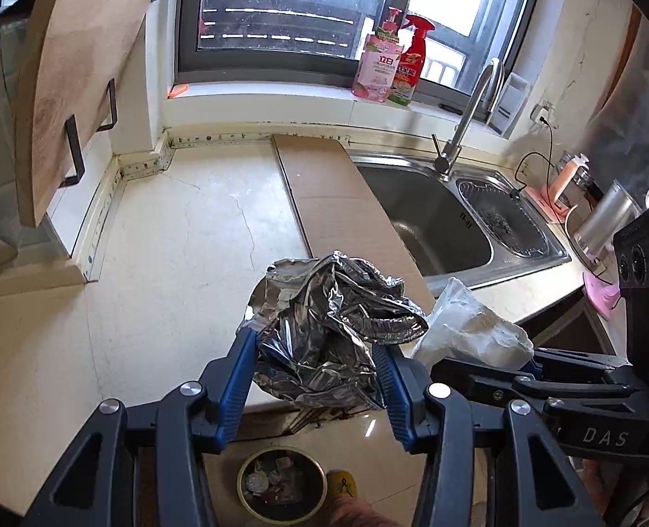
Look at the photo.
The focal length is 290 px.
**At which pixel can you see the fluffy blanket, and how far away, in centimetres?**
not in this picture

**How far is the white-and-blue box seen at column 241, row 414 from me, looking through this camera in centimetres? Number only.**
not in frame

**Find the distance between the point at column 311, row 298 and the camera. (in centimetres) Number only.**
10.3

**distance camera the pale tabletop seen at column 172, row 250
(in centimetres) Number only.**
35.8

